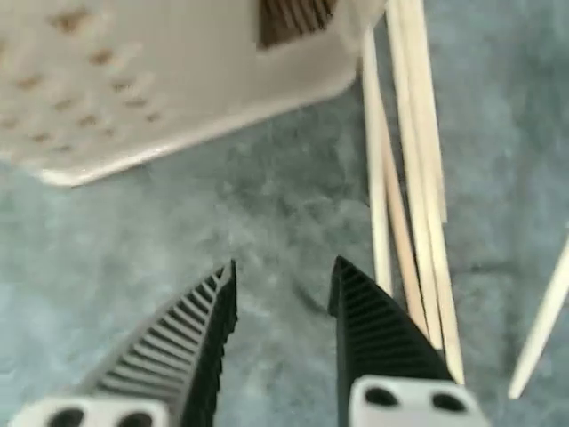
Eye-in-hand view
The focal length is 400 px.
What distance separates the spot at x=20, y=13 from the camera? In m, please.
Roughly 0.072 metres.
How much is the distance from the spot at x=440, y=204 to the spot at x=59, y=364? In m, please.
Roughly 0.172 metres.
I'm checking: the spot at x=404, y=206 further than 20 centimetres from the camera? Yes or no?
No.
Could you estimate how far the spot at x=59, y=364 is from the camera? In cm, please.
Roughly 16.5 centimetres.
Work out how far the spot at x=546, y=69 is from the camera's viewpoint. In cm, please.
Roughly 17.9 centimetres.
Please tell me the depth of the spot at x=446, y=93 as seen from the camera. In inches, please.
Roughly 7.0 inches.
